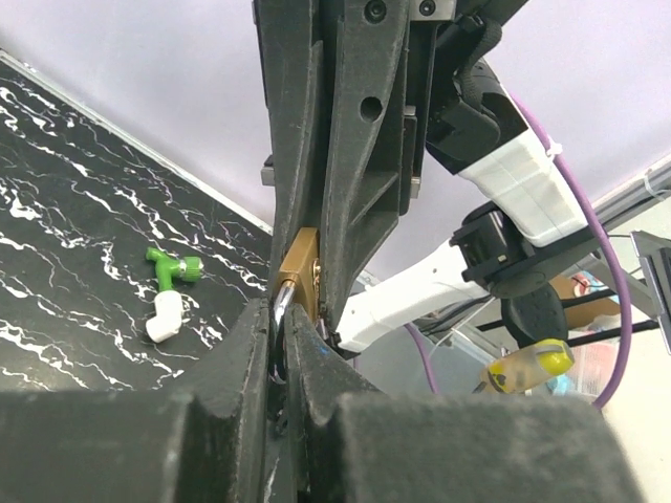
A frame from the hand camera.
more remote of pixel (58, 180) and pixel (186, 152)	Pixel (186, 152).
depth at pixel (662, 91)	63 cm.
dist pixel (662, 91) to pixel (58, 180)	85 cm.
depth order pixel (591, 155) vs pixel (291, 299) - farther	Pixel (591, 155).
